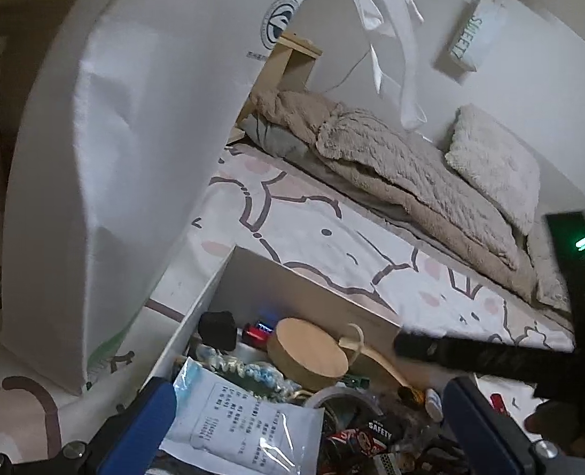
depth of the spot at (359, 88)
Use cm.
Approximately 111.5cm.
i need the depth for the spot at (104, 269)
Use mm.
154mm.
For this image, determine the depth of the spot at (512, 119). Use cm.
97.7cm.
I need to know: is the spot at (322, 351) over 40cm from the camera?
No
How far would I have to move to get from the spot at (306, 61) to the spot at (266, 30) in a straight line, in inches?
The distance is about 41.0in.
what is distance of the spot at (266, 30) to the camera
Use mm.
Its depth is about 194mm.
